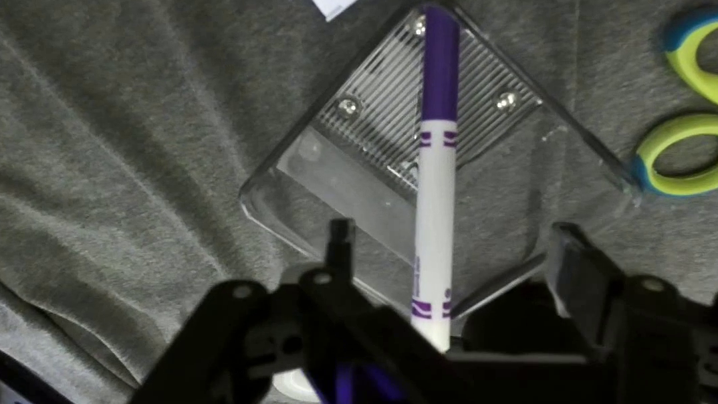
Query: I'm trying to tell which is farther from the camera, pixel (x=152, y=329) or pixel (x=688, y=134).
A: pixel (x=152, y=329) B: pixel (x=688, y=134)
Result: A
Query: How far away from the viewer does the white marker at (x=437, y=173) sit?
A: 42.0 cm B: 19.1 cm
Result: B
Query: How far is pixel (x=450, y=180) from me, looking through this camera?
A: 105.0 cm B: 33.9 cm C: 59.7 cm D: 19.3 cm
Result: D
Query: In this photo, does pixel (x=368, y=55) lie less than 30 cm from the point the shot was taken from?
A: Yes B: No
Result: A
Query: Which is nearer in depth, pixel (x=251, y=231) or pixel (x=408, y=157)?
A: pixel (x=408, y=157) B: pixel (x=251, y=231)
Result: A
